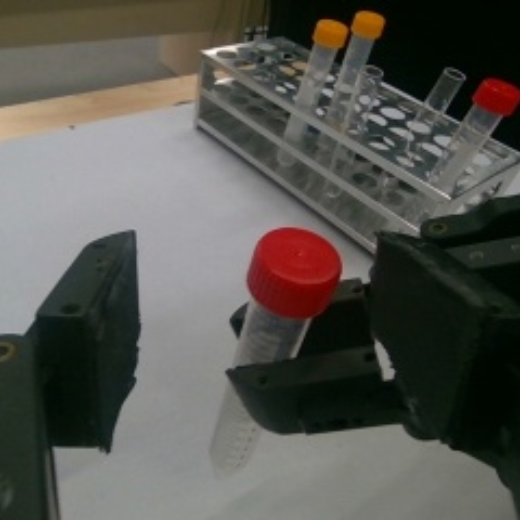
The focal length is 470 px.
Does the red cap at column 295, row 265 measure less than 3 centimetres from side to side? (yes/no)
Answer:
Yes.
